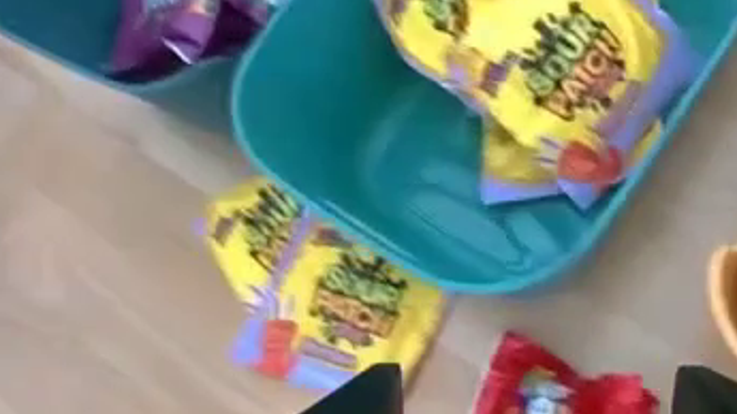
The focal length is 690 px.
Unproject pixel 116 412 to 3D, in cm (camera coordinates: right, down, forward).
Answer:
(-11.8, 9.8, 34.0)

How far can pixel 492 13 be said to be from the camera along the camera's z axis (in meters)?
0.268

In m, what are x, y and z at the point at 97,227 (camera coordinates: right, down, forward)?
(-0.138, 0.012, 0.384)

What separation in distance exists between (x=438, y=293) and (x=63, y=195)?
0.224 m

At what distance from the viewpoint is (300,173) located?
0.887 feet

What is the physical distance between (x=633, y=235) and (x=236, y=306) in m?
0.183

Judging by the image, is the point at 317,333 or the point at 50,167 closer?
the point at 317,333

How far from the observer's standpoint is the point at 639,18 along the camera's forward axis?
0.263m

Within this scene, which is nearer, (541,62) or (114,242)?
(541,62)

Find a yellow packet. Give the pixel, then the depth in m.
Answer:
(315,304), 0.302 m

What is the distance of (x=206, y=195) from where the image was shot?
36.2cm

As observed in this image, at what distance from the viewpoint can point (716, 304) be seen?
0.175 meters

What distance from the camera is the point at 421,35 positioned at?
28.3 cm

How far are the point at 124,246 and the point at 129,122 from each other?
0.071m

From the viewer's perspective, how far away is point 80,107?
1.371ft

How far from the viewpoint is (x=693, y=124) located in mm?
274

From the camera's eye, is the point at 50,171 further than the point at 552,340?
Yes

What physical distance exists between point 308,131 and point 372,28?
0.052 meters
